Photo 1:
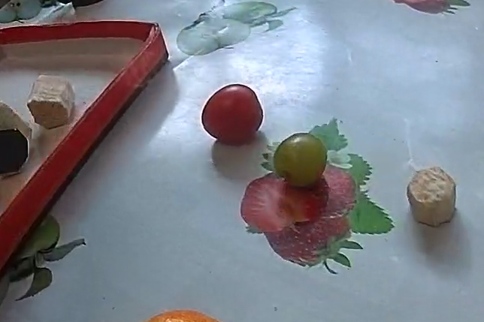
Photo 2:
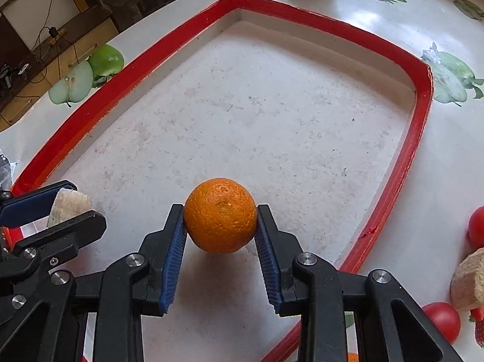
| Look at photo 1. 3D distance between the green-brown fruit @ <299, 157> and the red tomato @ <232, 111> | 4.8 cm |
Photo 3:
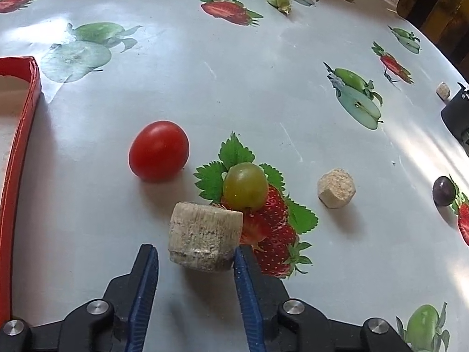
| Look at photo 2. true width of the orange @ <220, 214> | 3.4 cm |
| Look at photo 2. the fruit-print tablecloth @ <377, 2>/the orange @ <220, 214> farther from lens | The fruit-print tablecloth |
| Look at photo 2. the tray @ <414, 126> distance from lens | 12.9 cm |
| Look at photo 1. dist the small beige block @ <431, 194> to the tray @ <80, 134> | 19.1 cm |
